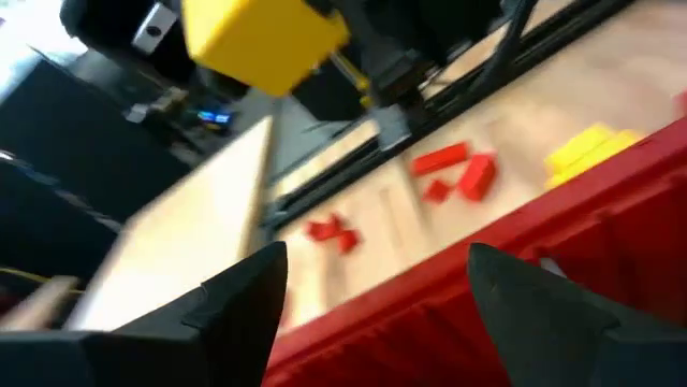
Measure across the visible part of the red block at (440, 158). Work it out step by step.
True size ≈ 9.0 cm
Edge pixels: (412, 168), (467, 150)
Size in the image = √((467 − 412)² + (168 − 150)²) = 58 px
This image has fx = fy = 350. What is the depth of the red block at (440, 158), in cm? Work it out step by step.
Distance from the camera = focal length × true size ÷ size in the image = 350 × 9.0 ÷ 58 = 54.3 cm
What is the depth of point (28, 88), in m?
2.549
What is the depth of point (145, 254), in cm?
102.6
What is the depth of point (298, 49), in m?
0.099
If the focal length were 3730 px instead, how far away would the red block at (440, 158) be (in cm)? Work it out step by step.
Distance from the camera = focal length × true size ÷ size in the image = 3730 × 9.0 ÷ 58 = 578.8 cm
